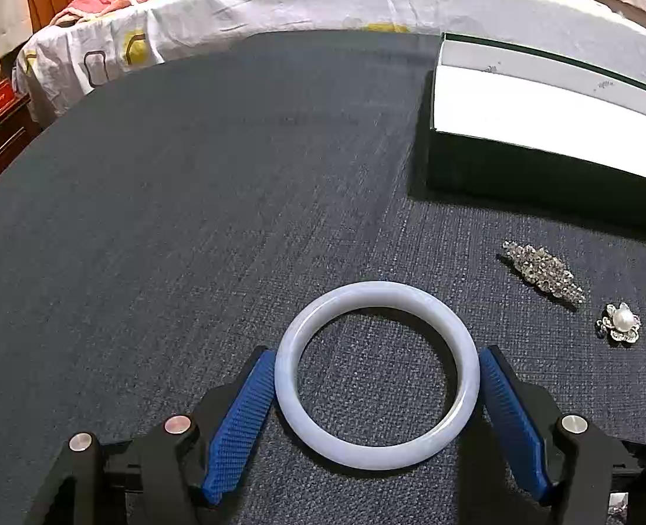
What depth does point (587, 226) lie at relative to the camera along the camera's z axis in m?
0.154

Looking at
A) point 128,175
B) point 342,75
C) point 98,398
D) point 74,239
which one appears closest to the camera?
point 98,398

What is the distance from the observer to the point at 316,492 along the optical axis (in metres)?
0.097

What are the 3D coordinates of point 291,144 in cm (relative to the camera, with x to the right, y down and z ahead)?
(-2.1, -7.4, 22.0)

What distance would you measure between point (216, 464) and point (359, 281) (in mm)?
96

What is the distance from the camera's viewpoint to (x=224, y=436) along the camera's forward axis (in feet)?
0.244

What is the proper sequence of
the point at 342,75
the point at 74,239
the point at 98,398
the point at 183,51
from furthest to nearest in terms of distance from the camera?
the point at 183,51
the point at 342,75
the point at 74,239
the point at 98,398

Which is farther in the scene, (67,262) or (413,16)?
(413,16)

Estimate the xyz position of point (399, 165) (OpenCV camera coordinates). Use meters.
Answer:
(0.042, -0.055, 0.196)

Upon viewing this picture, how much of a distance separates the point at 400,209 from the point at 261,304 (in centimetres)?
8.1

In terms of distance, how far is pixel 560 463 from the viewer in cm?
5.6

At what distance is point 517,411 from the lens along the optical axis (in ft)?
0.241

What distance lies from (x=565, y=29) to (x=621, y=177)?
17.71 inches

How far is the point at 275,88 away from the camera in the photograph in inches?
11.06

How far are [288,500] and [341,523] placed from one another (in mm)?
18

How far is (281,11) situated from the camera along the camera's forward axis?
20.21 inches

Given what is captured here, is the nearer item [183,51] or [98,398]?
[98,398]

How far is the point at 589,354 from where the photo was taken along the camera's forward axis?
0.368 feet

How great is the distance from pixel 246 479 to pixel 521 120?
27.5 centimetres

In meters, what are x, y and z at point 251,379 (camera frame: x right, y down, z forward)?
(-0.021, 0.033, 0.099)

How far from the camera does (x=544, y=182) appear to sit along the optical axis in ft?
0.499

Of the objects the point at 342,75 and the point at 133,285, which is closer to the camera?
the point at 133,285

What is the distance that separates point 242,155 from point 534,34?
0.492 meters
